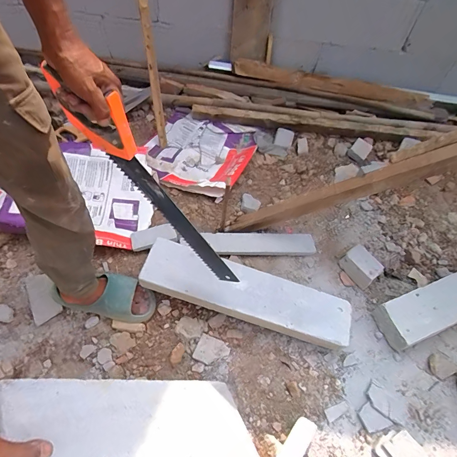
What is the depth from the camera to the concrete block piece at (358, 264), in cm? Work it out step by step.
Opposite edges: (346, 252), (374, 280)
True size across the view ≈ 12.8 cm
Size in the image = √((374 - 346)² + (280 - 252)²) = 40 px
Focal length ≈ 320 px
Distance from the camera = focal length × true size / size in the image = 320 × 12.8 / 40 = 102.4 cm
